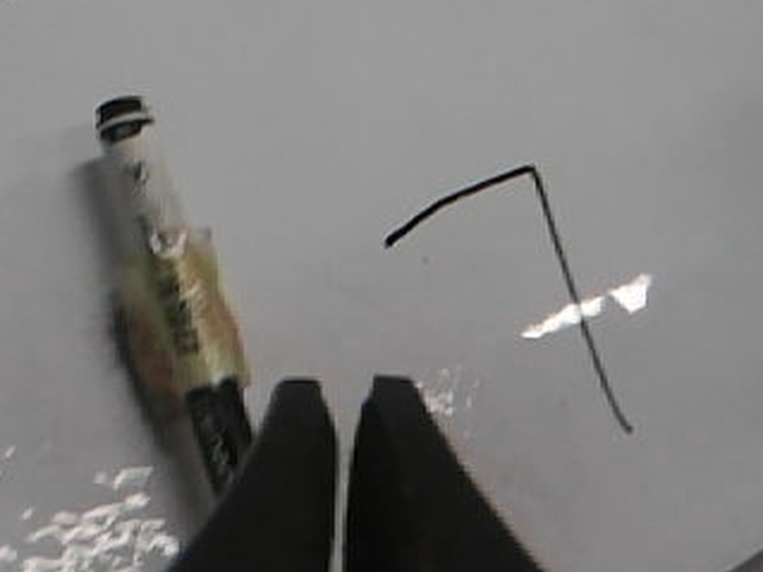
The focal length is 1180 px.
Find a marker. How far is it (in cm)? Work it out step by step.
Position in the image: (180, 326)
Edge pixels: (119, 310), (217, 279)
Span in the image = sqrt((217 - 119)^2 + (310 - 279)^2) = 103 px
True span ≈ 2.7 cm
Depth = focal length * true span / span in the image = 1180 * 2.7 / 103 = 30.9 cm
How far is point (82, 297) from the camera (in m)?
0.30
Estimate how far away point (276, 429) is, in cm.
10.0
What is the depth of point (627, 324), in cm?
38.0
